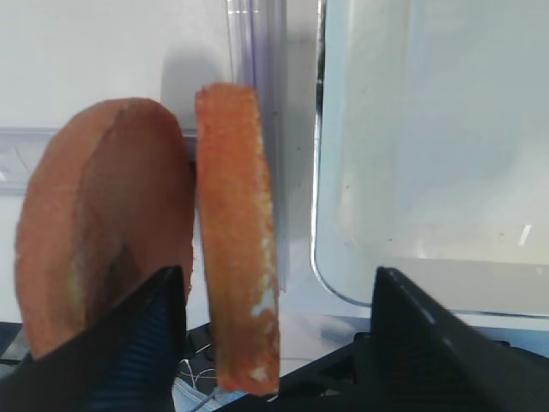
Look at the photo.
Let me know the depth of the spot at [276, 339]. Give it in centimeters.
10.5 cm
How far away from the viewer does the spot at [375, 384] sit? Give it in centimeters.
41.2 cm
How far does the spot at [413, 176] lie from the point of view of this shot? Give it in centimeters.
18.1 cm
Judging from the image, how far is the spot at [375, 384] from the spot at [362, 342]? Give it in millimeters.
78 mm
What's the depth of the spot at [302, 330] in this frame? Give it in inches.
21.7 in
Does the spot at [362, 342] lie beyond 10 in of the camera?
yep
